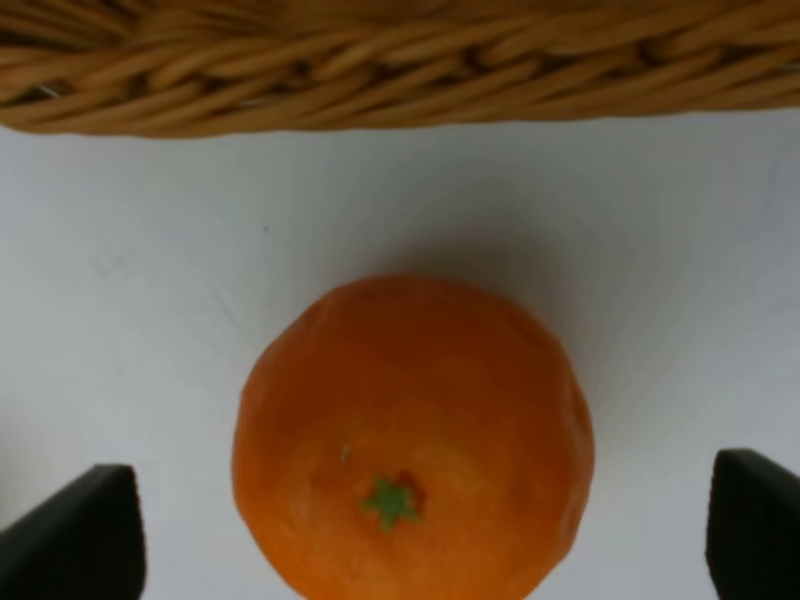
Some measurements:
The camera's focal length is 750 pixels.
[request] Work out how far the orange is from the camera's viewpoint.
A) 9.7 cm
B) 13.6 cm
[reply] B
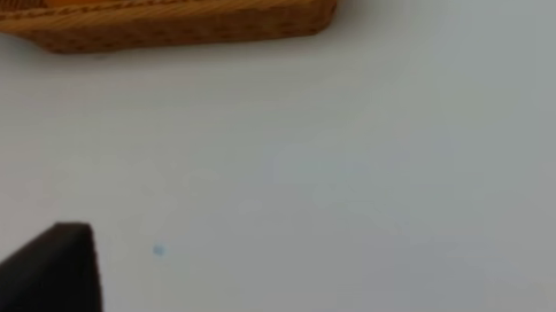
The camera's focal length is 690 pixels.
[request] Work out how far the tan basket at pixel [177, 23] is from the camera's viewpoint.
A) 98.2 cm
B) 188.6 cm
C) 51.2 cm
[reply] C
